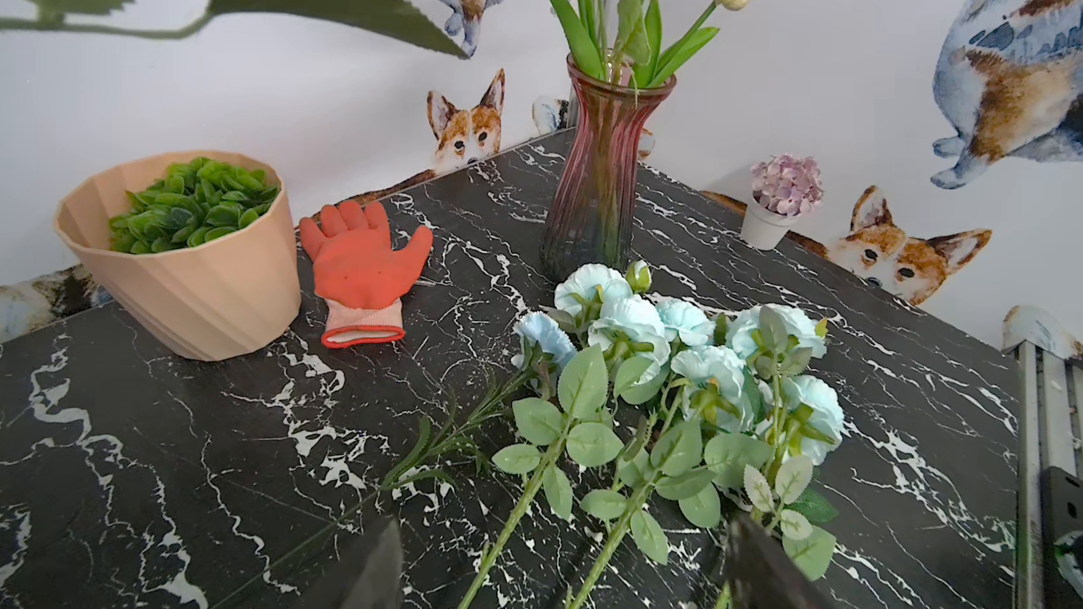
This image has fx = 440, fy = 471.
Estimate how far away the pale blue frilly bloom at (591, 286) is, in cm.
43.4
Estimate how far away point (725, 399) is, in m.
0.367
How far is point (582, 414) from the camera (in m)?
0.322
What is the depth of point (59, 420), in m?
0.316
